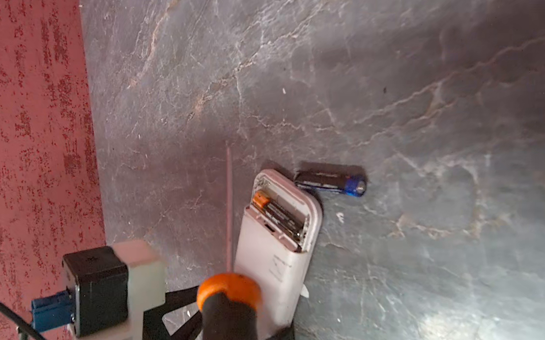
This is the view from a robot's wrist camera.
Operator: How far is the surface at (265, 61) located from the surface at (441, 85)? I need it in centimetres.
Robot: 11.0 centimetres.
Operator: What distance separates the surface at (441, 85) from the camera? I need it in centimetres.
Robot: 14.9 centimetres.
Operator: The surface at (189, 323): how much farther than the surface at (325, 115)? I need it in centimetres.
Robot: 7.8 centimetres.
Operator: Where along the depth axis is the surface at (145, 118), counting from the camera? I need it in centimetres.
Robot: 38.3 centimetres.
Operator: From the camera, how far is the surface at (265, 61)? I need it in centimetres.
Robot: 22.2 centimetres.
